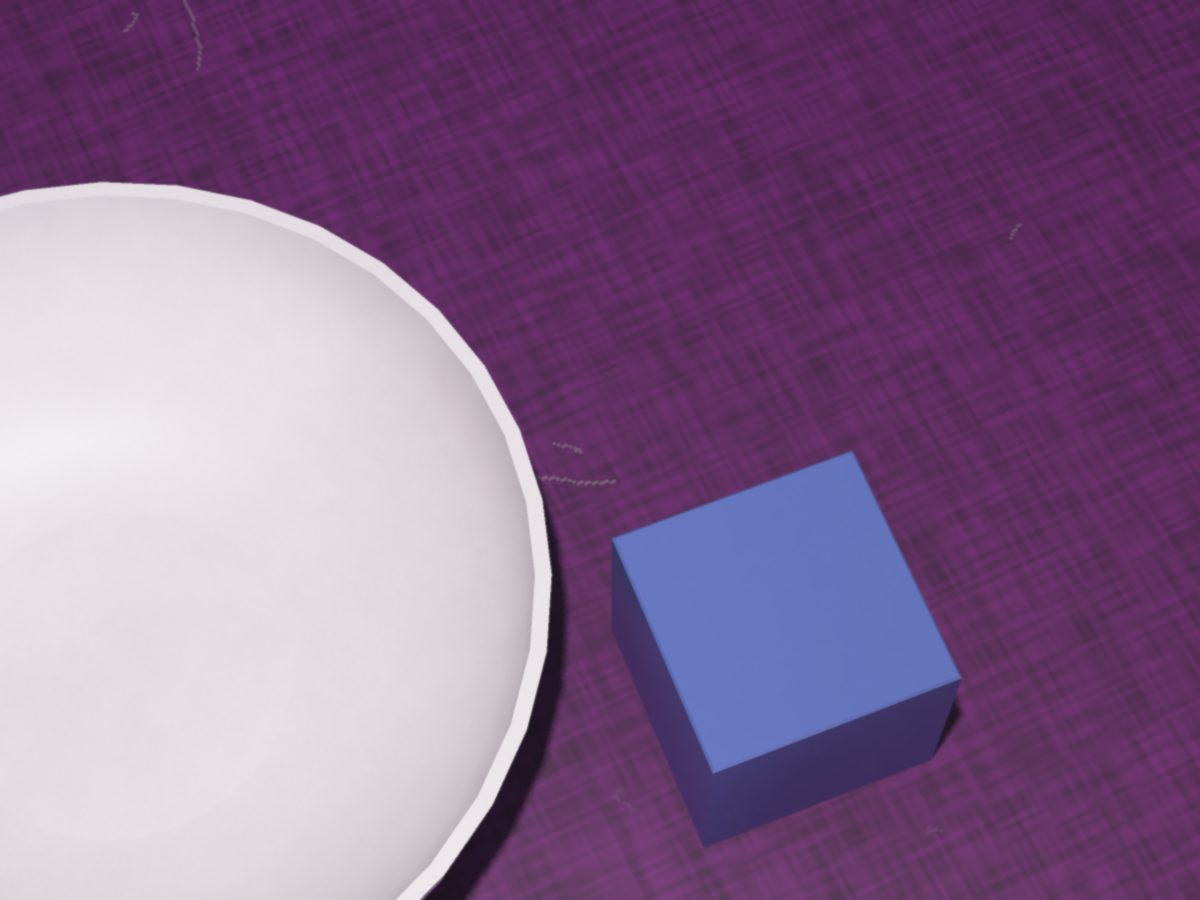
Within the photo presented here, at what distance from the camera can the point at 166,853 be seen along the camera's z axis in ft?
1.624

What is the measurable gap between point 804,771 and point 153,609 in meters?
0.137

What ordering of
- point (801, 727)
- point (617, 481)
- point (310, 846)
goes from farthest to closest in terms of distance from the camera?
point (617, 481)
point (310, 846)
point (801, 727)

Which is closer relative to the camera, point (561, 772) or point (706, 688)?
point (706, 688)

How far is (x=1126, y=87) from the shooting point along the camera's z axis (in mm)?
573

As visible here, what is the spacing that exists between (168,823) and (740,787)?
0.374 ft

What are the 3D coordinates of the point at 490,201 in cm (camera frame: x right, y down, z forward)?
(-2.4, -5.5, 56.1)

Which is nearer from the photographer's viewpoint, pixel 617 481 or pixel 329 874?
pixel 329 874

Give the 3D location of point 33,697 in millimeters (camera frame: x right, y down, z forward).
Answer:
(-113, 49, 509)

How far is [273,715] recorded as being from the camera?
19.96 inches

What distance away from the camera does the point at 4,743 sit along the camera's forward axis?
1.656 ft

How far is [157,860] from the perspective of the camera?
494 mm

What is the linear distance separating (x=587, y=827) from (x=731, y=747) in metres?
0.056

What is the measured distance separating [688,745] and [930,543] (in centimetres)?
8.3

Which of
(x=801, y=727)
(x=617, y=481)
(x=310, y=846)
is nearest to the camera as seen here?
(x=801, y=727)

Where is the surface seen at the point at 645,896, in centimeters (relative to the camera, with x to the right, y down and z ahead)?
(0.9, 8.7, 49.6)

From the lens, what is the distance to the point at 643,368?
0.544 m

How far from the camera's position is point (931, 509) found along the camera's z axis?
53.0cm

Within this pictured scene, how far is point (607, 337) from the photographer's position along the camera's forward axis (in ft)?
1.794

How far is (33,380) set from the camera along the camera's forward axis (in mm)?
527

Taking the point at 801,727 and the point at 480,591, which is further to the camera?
the point at 480,591

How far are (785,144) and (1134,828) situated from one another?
0.169m

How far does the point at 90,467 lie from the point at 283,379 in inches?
1.76
